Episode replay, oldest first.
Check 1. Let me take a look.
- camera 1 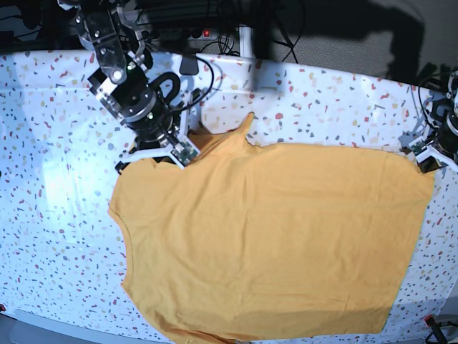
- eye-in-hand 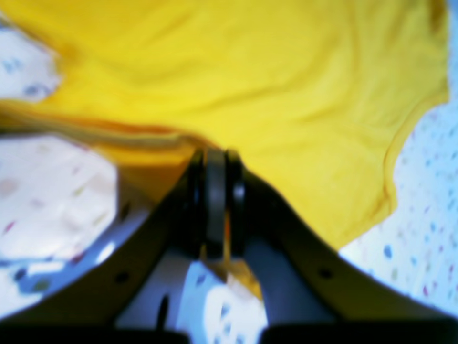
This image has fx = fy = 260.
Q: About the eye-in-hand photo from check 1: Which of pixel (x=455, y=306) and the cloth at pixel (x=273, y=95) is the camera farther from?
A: pixel (x=455, y=306)
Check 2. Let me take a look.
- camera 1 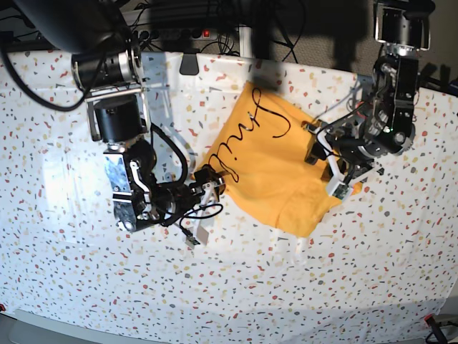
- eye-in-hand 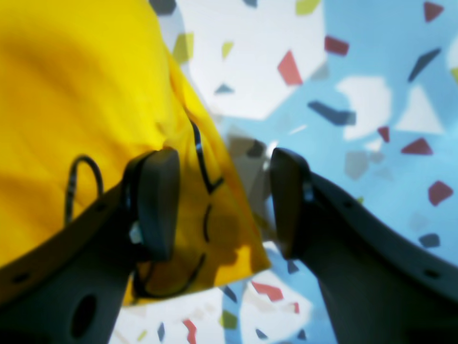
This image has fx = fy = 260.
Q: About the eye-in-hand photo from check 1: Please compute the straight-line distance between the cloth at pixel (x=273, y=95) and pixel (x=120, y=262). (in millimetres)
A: 234 millimetres
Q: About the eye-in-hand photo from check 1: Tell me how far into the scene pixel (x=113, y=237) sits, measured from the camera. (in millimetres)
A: 180 millimetres
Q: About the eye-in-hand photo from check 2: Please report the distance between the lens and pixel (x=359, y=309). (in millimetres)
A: 67 millimetres
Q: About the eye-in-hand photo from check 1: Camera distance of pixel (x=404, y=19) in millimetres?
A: 373 millimetres
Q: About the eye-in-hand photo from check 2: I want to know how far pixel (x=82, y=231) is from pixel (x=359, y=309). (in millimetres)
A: 75 millimetres
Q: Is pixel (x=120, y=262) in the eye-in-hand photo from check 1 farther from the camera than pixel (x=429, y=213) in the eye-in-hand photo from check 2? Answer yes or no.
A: no
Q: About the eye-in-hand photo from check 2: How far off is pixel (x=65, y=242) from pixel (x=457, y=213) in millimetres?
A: 136 millimetres
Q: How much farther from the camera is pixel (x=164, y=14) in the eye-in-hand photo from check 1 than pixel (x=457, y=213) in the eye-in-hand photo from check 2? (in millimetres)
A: 122 millimetres
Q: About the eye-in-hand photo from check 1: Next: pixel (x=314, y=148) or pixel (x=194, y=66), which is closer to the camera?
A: pixel (x=194, y=66)
